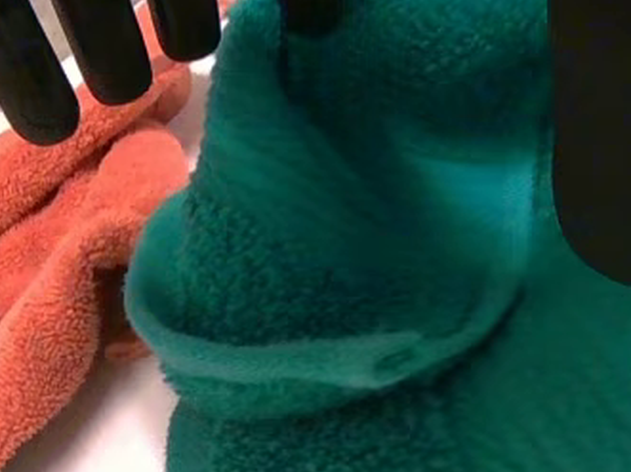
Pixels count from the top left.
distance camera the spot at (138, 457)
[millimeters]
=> 217 millimeters
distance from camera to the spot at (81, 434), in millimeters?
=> 230 millimeters
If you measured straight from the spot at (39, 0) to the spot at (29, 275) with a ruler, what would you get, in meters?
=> 0.444 meters
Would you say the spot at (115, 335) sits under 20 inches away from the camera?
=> Yes
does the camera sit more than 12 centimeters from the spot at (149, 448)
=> Yes
